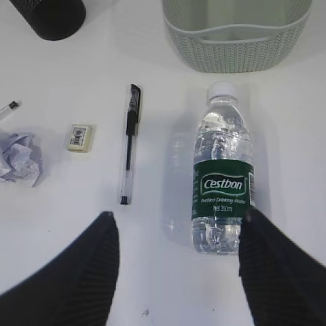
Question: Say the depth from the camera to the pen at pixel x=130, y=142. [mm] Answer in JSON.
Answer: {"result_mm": 394}

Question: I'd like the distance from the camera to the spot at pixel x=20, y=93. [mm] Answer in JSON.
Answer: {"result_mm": 453}

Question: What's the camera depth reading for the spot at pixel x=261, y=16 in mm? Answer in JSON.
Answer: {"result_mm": 415}

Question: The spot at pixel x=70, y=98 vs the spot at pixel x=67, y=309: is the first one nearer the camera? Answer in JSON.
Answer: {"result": false}

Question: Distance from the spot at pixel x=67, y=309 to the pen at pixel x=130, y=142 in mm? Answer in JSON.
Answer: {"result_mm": 328}

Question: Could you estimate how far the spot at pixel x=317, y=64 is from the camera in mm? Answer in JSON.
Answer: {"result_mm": 382}

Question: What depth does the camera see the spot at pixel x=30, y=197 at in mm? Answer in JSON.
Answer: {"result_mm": 402}

